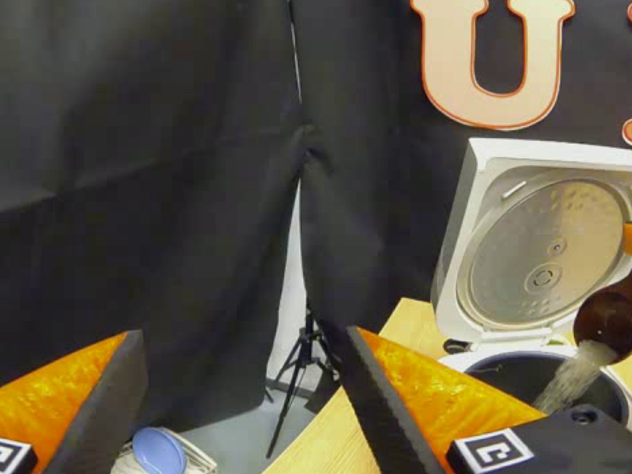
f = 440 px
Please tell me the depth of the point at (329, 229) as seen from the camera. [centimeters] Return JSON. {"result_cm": 109.6}
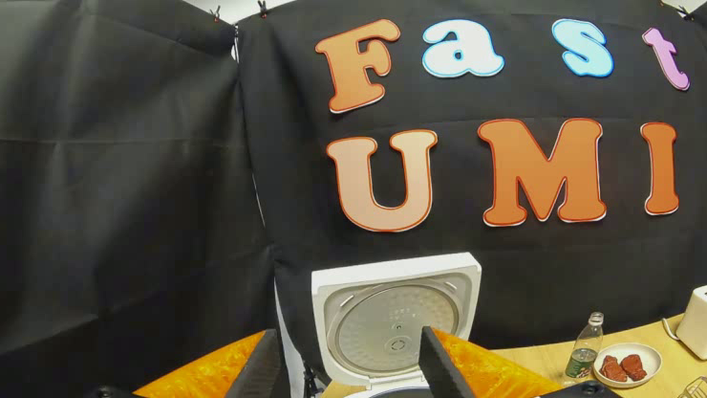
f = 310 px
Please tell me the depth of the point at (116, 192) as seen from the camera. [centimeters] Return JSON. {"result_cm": 50.3}
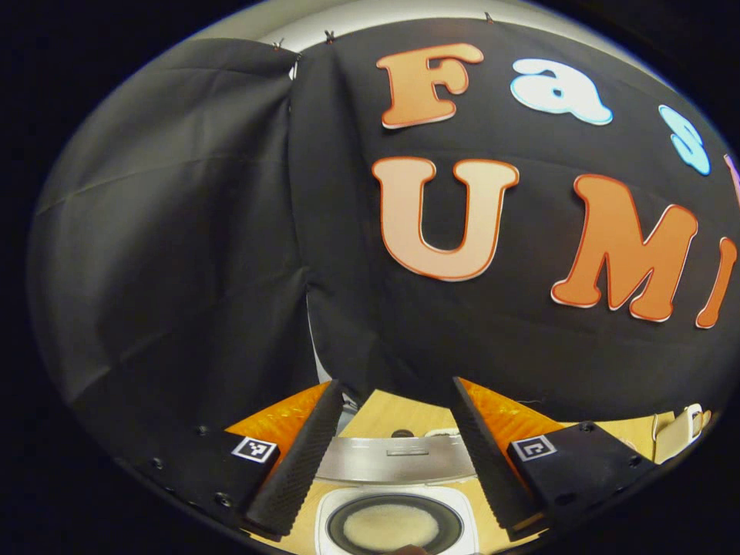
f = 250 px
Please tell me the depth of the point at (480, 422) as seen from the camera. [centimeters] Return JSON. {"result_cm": 8.5}
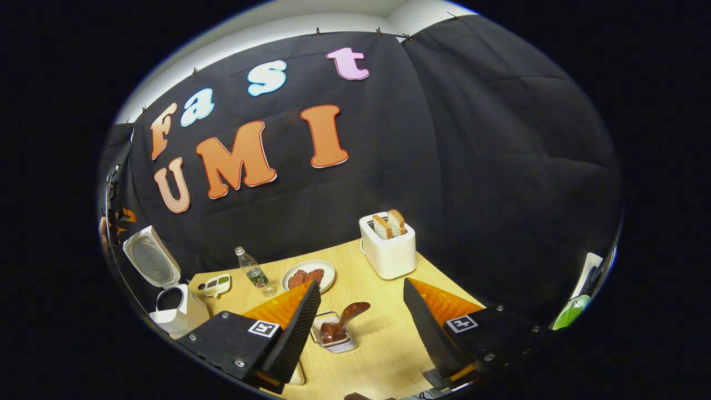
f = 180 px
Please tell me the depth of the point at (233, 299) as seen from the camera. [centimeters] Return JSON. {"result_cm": 47.8}
